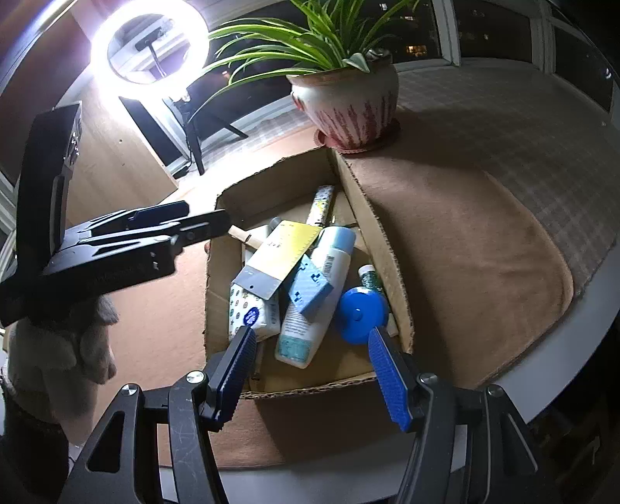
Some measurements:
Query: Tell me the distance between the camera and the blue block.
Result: 202 mm
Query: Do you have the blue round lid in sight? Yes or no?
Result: Yes
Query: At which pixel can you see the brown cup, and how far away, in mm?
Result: I'd need a view that shows the brown cup, and this one doesn't.
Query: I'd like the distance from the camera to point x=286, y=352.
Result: 195 mm
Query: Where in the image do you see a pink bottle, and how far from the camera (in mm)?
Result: No pink bottle in view, so I can't say.
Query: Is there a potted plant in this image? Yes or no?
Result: Yes
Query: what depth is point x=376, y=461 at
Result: 153 mm
